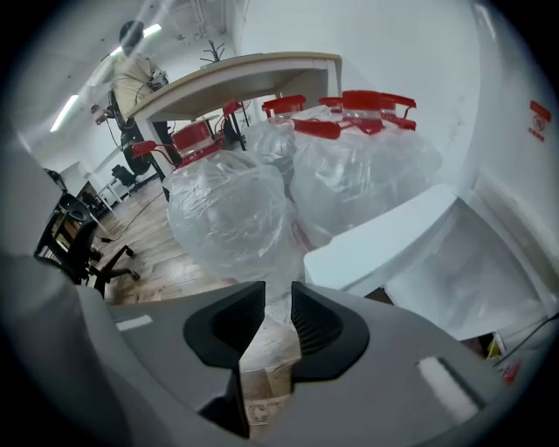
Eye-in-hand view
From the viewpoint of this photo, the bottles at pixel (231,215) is 6.9 inches away.
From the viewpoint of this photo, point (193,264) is 22.3 inches away.
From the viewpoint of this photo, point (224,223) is 6.8 inches away.
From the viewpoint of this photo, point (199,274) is 20.8 inches away.
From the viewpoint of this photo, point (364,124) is 5.6 inches away.
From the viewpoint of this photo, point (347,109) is 5.9 inches away.
